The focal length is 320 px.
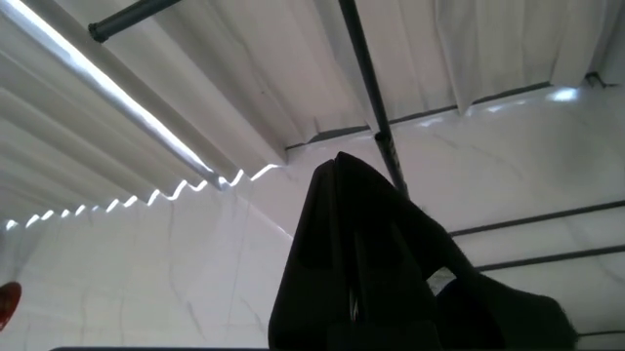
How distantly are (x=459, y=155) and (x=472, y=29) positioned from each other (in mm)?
497

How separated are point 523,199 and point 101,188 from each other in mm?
2248

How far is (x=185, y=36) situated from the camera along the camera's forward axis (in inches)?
45.88

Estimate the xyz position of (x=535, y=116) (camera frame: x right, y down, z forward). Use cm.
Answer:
(94.0, -25.2, 130.1)

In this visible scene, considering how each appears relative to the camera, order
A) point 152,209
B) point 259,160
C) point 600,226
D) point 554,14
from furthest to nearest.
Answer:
1. point 152,209
2. point 259,160
3. point 554,14
4. point 600,226

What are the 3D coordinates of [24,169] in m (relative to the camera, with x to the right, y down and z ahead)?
(-1.642, -0.045, 1.803)

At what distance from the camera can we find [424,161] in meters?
1.40

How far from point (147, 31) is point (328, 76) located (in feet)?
2.32

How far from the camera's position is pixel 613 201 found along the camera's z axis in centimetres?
103.9

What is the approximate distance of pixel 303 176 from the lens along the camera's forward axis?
1.61 m

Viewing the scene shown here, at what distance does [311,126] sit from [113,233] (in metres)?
1.41

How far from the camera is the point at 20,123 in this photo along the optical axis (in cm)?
146.2

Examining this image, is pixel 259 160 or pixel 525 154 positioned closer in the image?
pixel 525 154

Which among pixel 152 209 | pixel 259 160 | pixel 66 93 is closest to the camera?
pixel 66 93

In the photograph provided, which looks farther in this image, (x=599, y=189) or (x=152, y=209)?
(x=152, y=209)

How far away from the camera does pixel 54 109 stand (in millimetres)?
1413

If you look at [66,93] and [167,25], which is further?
[66,93]

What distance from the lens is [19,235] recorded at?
2.35 meters

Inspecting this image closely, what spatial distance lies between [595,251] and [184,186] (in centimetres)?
191.3

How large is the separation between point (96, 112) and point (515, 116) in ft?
6.03

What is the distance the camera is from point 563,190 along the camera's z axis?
3.666 feet

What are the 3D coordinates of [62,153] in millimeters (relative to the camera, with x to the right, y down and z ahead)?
(-1306, -124, 1656)

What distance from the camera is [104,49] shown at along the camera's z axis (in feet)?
3.67
